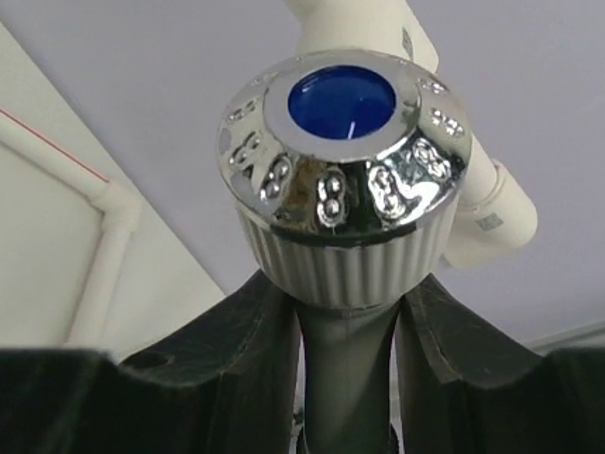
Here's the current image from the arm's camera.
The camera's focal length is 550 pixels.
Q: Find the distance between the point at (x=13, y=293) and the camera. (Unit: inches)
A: 18.2 inches
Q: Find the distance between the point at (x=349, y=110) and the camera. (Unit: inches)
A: 3.3 inches
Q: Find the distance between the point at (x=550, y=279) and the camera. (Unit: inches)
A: 22.0 inches
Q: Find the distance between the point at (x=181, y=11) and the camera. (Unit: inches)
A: 19.8 inches
